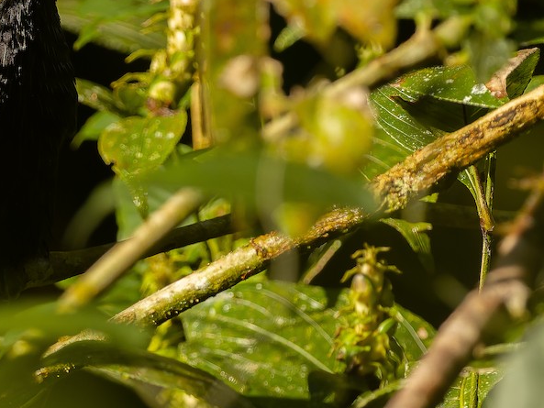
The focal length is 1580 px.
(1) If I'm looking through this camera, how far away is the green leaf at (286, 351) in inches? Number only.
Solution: 24.8
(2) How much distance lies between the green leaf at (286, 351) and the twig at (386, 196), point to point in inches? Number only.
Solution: 4.7
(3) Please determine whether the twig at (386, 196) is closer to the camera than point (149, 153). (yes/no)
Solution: yes
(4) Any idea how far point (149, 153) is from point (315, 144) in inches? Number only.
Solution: 10.3
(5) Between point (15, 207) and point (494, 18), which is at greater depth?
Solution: point (15, 207)
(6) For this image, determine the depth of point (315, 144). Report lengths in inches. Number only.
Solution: 14.9
